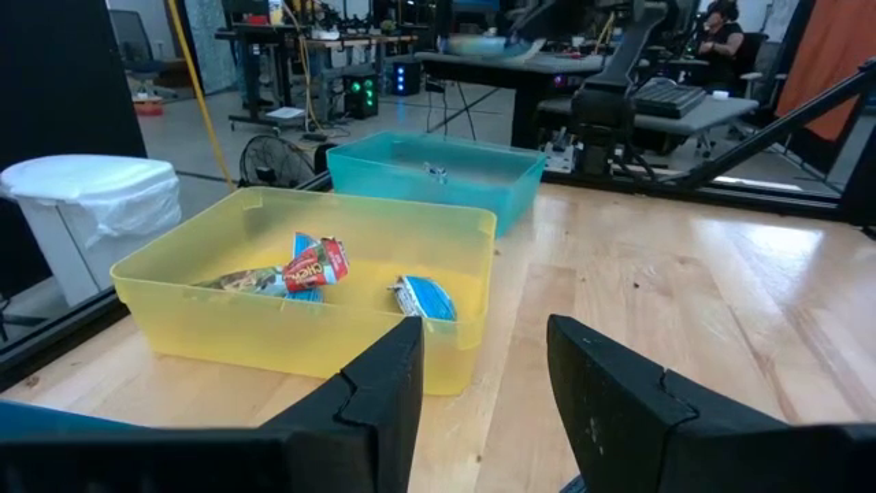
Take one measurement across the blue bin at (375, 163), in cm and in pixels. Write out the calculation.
Real size ≈ 27.9 cm
Edge pixels: (327, 163), (534, 196)
Apparent size = √((534 − 327)² + (196 − 163)²) = 210 px
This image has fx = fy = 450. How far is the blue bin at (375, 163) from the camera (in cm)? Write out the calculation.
Depth = focal length × real size ÷ apparent size = 450 × 27.9 ÷ 210 = 59.8 cm
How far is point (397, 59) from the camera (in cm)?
479.0
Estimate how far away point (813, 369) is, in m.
0.350
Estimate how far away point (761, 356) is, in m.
0.360
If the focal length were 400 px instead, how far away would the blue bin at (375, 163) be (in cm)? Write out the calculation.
Depth = focal length × real size ÷ apparent size = 400 × 27.9 ÷ 210 = 53.1 cm
